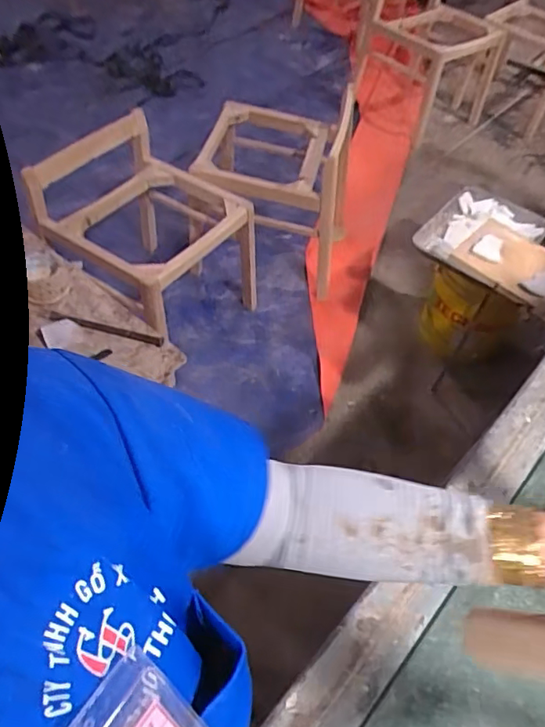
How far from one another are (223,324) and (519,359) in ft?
3.341

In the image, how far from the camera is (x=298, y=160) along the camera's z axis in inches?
91.92

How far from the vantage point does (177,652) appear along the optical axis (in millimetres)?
258

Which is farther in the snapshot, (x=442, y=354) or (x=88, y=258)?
(x=442, y=354)

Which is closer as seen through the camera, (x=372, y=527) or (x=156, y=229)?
(x=372, y=527)

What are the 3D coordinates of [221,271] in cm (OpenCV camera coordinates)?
(-21.1, -37.9, 221.4)

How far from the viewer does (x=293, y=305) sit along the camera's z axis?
203.8 centimetres

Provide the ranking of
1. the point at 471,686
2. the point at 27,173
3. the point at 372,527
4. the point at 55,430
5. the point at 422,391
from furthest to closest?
the point at 422,391 → the point at 27,173 → the point at 471,686 → the point at 372,527 → the point at 55,430

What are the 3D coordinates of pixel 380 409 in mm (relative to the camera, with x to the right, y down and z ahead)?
(350, 149, 1747)

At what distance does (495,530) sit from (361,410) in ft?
4.555

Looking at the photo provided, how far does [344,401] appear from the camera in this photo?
177.6 cm

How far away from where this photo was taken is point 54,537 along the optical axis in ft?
0.696

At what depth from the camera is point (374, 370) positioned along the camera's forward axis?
6.038 feet

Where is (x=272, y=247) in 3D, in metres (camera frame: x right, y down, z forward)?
(0.002, -0.498, 2.314)

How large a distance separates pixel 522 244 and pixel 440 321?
48.8 cm

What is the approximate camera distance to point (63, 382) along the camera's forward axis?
0.238 m

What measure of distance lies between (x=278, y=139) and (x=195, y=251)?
35.26 inches

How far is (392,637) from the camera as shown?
0.664m

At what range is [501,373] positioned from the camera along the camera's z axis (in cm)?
176.1

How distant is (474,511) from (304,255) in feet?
6.155

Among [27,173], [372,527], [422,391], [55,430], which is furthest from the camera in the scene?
[422,391]

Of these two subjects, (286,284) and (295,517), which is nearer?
(295,517)

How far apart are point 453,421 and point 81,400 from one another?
1.557 metres
